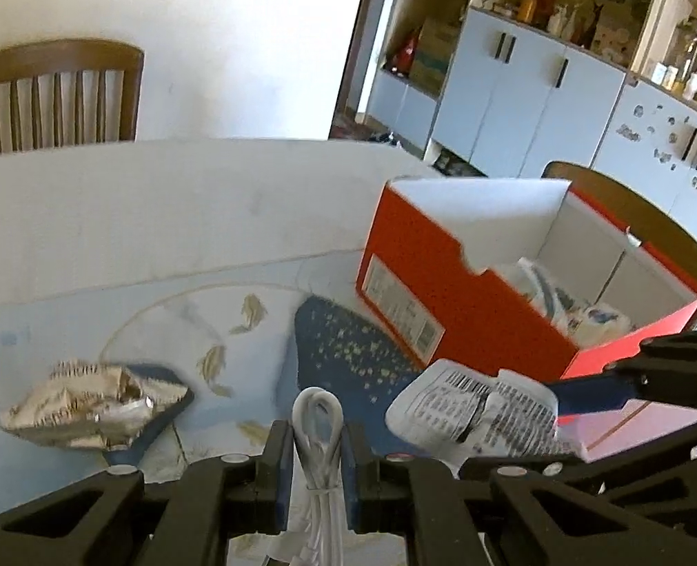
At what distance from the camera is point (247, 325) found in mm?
399

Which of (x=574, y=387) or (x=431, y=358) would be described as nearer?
(x=574, y=387)

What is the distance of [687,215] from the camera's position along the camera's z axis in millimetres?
1702

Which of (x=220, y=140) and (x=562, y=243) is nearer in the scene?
(x=562, y=243)

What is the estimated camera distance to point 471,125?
2593 millimetres

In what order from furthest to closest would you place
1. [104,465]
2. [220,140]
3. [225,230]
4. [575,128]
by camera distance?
[575,128] > [220,140] > [225,230] > [104,465]

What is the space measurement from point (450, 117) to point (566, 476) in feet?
9.066

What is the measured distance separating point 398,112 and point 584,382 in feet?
9.958

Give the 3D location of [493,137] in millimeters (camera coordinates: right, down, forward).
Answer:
(735, -737, 2477)

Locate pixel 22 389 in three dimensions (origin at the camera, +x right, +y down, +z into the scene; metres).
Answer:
(-0.216, 0.069, 0.289)

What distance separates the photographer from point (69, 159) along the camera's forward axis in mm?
551

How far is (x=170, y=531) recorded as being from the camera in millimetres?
69

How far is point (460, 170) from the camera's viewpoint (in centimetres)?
281.5

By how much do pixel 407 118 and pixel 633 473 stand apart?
305.6cm

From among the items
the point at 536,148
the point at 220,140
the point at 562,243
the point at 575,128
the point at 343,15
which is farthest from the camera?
the point at 536,148

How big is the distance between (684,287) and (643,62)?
6.080ft

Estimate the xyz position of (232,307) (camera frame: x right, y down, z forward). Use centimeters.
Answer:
(-9.4, 1.9, 41.1)

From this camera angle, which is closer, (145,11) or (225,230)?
(225,230)

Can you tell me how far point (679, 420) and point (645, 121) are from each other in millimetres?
1792

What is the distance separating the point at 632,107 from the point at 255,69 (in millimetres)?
1523

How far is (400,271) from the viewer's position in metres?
0.412

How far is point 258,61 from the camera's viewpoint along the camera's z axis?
129.0 centimetres

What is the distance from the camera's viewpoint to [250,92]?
1.335m
